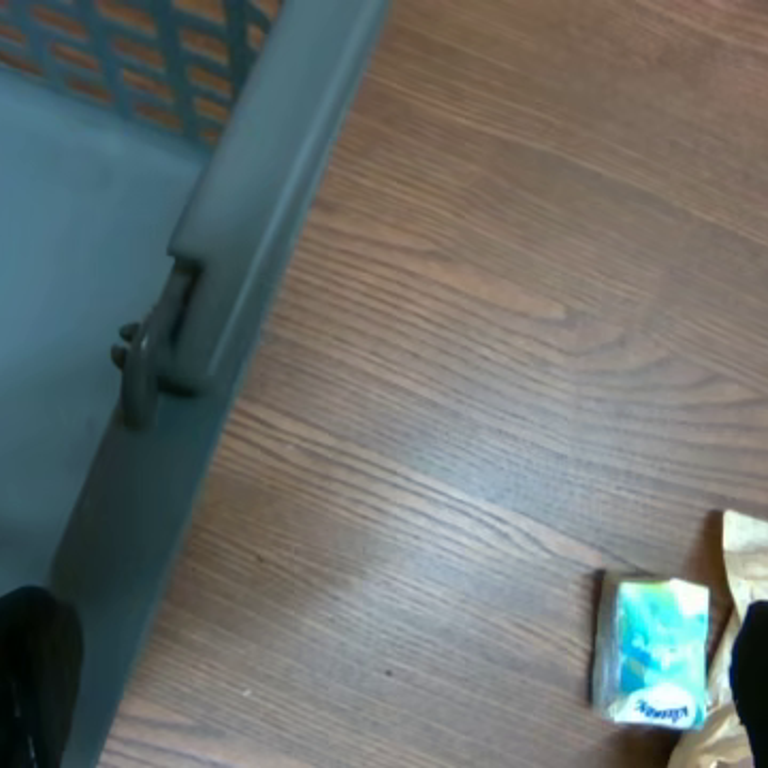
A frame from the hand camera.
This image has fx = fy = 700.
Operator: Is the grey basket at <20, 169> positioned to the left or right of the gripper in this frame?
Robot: left
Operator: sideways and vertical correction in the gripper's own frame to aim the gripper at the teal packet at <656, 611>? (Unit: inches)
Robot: Move the gripper 5.2 in right and 7.4 in down.
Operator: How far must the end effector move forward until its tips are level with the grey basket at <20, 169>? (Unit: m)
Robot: It's 0.292 m.
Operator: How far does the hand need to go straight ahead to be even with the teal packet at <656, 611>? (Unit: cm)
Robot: About 19.8 cm along the axis.
